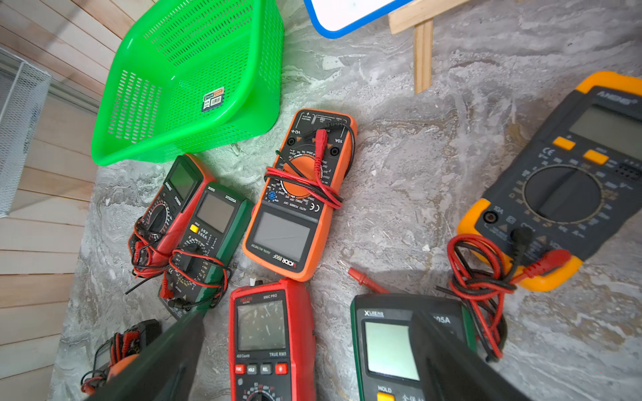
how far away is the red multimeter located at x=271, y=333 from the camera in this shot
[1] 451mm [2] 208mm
2
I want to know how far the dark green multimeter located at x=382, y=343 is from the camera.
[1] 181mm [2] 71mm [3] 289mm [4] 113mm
1
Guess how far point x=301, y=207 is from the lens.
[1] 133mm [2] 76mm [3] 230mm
3
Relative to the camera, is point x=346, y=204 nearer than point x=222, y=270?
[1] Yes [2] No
1
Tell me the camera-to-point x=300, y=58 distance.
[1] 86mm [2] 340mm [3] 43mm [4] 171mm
2
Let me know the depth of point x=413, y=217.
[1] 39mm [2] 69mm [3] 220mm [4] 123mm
3
